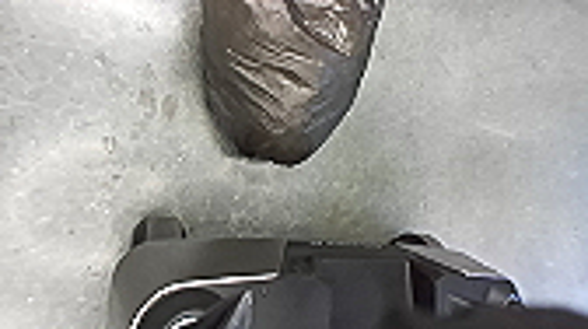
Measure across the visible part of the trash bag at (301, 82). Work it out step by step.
Real size ≈ 24.3 cm
Edges: (204, 82), (358, 82)
Size in the image = 358 − 204 = 154 px
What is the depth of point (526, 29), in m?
1.078
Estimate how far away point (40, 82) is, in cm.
48.2
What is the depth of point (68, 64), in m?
0.496
